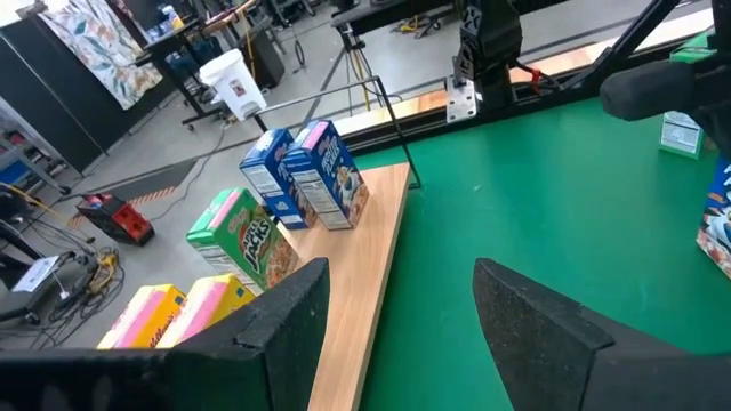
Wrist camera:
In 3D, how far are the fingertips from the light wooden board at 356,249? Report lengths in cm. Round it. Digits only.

34

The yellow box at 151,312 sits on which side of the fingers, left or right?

left

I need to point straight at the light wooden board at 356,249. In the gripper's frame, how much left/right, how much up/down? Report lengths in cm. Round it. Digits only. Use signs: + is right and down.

-3, 14

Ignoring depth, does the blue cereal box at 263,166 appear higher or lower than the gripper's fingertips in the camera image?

higher

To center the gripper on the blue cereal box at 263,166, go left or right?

left

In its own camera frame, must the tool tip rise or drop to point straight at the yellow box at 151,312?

down

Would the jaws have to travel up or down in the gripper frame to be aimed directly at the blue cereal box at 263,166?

down

